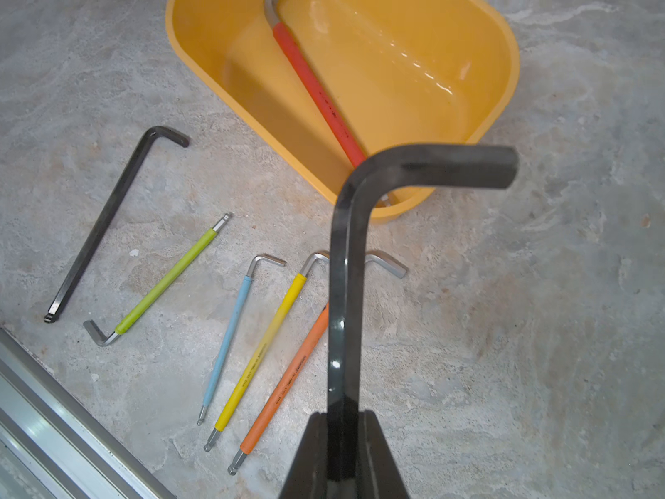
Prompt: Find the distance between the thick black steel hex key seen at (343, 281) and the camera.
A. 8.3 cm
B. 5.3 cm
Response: A

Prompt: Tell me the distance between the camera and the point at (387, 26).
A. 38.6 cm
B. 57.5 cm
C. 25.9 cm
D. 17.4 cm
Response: C

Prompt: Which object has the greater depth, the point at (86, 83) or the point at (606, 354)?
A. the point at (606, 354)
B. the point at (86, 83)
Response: B

